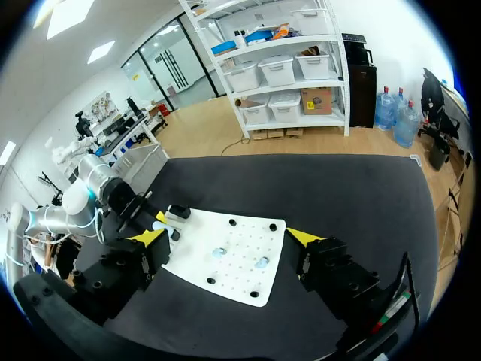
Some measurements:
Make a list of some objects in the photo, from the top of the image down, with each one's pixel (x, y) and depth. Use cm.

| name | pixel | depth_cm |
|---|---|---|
| white plastic bin | [313, 67] | 97.3 |
| white plastic bin | [277, 70] | 105.3 |
| white plastic bin | [246, 76] | 123.0 |
| white metal shelf | [300, 82] | 110.2 |
| cardboard box | [315, 101] | 128.9 |
| white plastic bin | [285, 106] | 132.9 |
| white plastic bin | [258, 114] | 156.5 |
| white metal shelf | [337, 118] | 127.1 |
| cardboard box | [291, 131] | 156.8 |
| cardboard box | [277, 132] | 164.7 |
| cardboard box | [256, 134] | 178.1 |
| white perforated board | [235, 258] | 25.2 |

